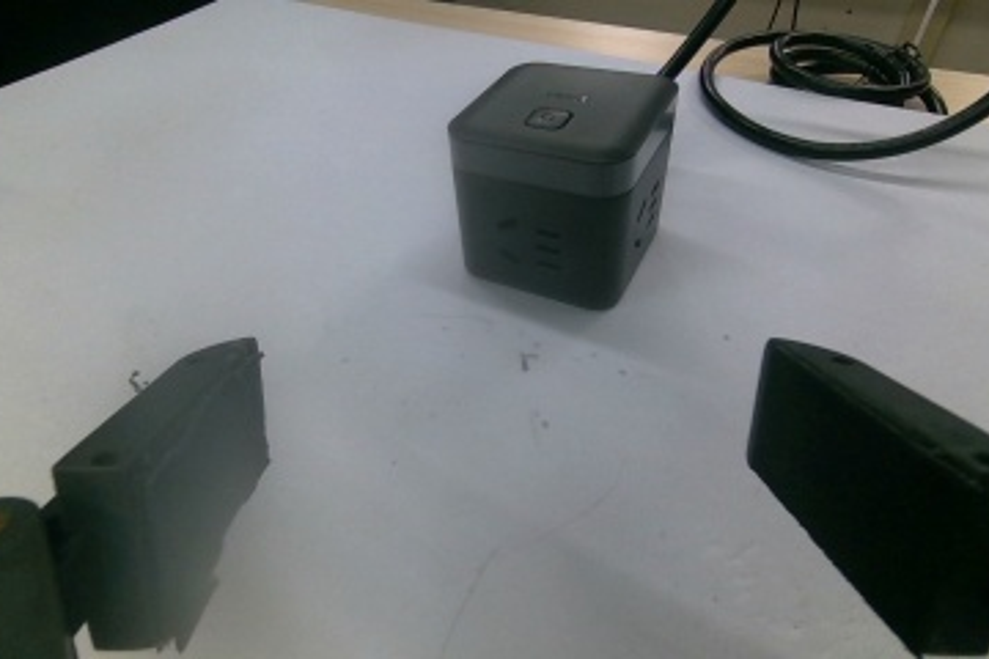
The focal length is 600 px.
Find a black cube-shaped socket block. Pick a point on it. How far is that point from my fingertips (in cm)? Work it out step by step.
Where the fingertips would meet: pixel (499, 363), depth: about 11.2 cm
Black cube-shaped socket block: pixel (561, 138), depth: about 17.0 cm
Ahead = object depth - fingertip depth = 17.0 - 11.2 = 5.8 cm
Right of the fingertips: about 2.2 cm
Down from the fingertips: about -6.1 cm
Total distance = sqrt(ahead^2 + right^2 + down^2) = sqrt(5.8^2 + 2.2^2 + (-6.1)^2) = 8.7 cm
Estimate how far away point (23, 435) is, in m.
0.191
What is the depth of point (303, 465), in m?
0.170
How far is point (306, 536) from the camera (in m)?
0.154
